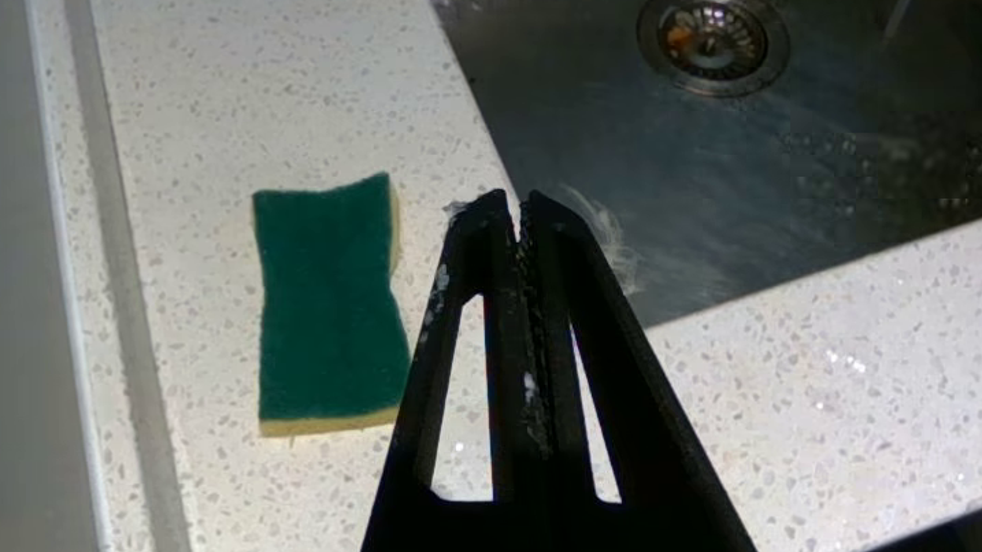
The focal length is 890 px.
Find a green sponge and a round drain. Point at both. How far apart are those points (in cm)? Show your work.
Green sponge: at (333, 365), depth ≈ 32.5 cm
Round drain: at (710, 32), depth ≈ 70.7 cm
Offset in the image plane ≈ 33.8 cm
Depth offset = 70.7 - 32.5 = 38.2 cm
Total distance = sqrt(offset in the image plane^2 + depth offset^2) = sqrt(33.8^2 + 38.2^2) = 51.0 cm
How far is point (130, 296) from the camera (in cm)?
33.1
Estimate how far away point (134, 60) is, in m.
0.405
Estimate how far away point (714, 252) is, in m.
0.610
